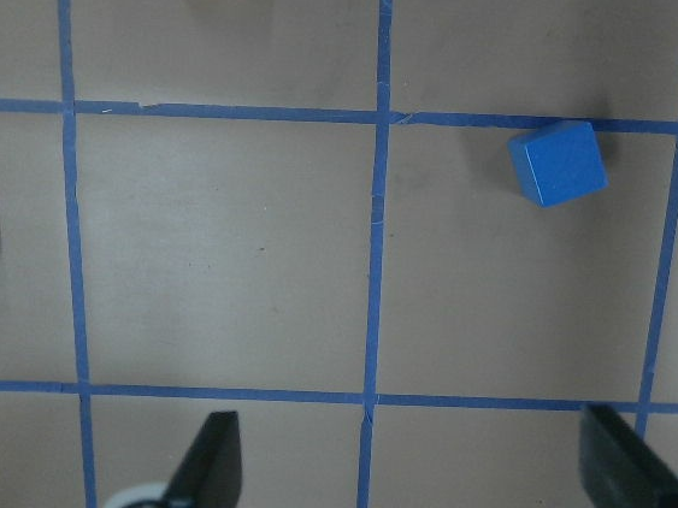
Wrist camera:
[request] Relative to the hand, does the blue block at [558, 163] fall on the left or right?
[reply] It's right for the blue block at [558, 163].
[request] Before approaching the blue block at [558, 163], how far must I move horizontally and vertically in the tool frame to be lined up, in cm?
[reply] You'd move 12.3cm right and 7.1cm up.
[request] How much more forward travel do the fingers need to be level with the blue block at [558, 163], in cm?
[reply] 24.3cm more.
